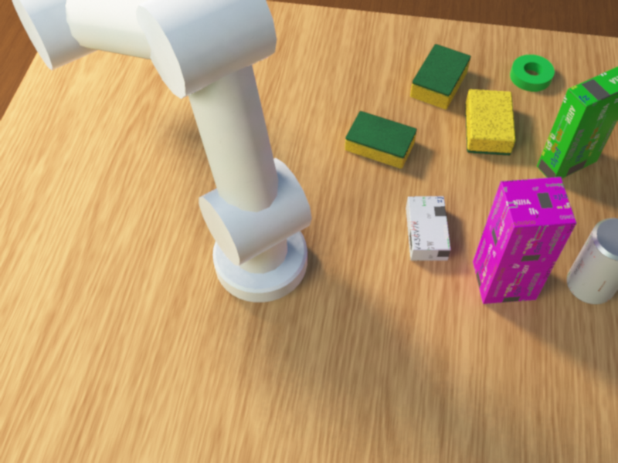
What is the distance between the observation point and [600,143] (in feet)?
3.604

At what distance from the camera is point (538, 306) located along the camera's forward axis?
39.67 inches

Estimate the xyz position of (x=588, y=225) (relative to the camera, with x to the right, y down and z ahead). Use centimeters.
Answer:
(41.3, -0.9, 108.1)

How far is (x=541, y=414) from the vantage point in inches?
36.35

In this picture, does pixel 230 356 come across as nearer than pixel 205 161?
Yes

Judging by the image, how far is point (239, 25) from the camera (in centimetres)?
72.3

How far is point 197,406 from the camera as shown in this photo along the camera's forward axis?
933 mm

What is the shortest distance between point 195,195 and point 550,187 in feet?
1.712

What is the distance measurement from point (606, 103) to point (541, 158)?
144 millimetres

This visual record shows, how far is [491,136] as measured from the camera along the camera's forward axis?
44.42 inches

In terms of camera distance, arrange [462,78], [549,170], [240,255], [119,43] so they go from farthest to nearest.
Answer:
[462,78] → [549,170] → [240,255] → [119,43]

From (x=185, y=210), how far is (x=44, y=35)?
358 mm

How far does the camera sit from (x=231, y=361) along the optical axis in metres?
0.967

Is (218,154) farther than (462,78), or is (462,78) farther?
(462,78)

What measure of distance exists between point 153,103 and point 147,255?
0.300 metres

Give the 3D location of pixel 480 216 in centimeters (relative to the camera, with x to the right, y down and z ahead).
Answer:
(25.7, -2.3, 109.2)

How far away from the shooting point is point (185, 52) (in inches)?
27.76

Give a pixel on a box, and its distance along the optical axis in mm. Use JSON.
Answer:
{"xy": [582, 126], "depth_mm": 1021}
